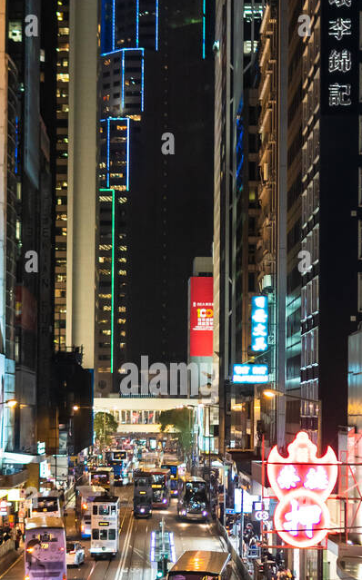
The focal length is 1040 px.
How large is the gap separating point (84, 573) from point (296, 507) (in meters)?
33.7

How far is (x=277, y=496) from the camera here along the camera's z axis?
28012 mm

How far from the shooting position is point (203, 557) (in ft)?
124

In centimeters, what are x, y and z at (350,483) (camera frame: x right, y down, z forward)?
(577, 656, 3489)

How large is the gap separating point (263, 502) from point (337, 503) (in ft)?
83.1

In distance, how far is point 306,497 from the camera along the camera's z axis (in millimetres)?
26969

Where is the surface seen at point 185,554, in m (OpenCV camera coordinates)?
(0.16, 9.92, 38.27)

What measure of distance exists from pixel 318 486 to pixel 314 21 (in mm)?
32860

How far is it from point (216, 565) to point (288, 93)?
3764 centimetres

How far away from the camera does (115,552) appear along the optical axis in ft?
215

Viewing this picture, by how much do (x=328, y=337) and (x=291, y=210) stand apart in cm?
1540

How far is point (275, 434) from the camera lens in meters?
67.5

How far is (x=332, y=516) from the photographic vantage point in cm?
4370

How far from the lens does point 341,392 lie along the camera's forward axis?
5049 centimetres

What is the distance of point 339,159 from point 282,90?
19.6m

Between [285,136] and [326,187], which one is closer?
[326,187]

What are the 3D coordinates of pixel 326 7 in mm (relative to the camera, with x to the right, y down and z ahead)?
(6977, -13395, 52031)

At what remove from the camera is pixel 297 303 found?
203 ft

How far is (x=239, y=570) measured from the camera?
5910cm

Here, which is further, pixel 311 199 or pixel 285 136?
pixel 285 136
